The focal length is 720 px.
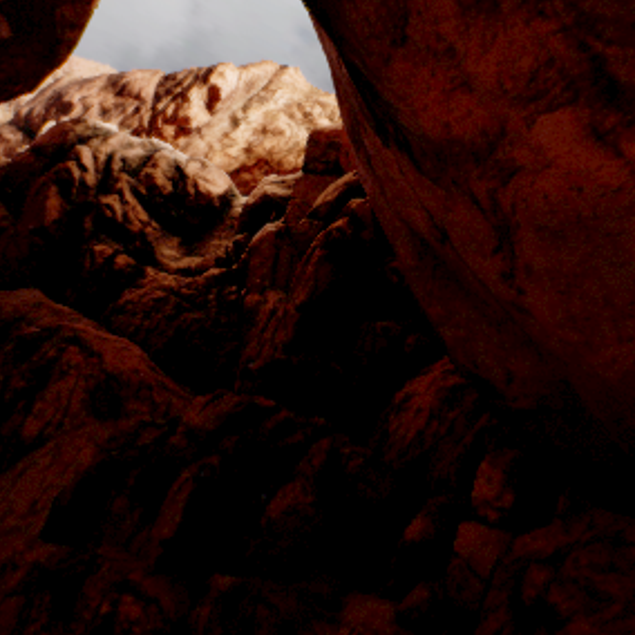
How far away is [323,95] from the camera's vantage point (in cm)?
4481

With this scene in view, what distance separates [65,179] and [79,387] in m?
14.9

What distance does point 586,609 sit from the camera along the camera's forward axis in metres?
7.86

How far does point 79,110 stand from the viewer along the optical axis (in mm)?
42117

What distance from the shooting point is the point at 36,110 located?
4327cm

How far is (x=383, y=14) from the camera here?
21.1 feet

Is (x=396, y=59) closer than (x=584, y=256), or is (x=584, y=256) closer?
(x=396, y=59)

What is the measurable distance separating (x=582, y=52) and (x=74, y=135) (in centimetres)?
3312

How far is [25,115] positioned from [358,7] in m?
42.4

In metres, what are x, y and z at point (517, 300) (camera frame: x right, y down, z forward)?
(2.62, -0.29, 9.40)

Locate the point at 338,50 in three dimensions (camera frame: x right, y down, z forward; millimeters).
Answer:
(266, -3452, 8735)

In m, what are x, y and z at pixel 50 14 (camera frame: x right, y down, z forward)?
(-9.08, -10.36, 23.08)

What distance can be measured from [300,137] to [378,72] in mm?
34663

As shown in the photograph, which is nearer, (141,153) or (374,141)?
(374,141)

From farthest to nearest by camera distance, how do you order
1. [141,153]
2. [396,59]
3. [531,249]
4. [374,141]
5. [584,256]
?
[141,153] → [374,141] → [531,249] → [584,256] → [396,59]

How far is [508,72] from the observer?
6.38 m

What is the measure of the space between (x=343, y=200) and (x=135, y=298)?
9899 millimetres

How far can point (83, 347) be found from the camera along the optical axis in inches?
915

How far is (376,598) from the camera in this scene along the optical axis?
13.7 metres

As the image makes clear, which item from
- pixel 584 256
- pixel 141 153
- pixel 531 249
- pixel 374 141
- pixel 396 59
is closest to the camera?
pixel 396 59

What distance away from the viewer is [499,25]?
601 centimetres

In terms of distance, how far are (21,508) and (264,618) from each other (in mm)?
9909

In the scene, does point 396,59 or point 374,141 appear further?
point 374,141
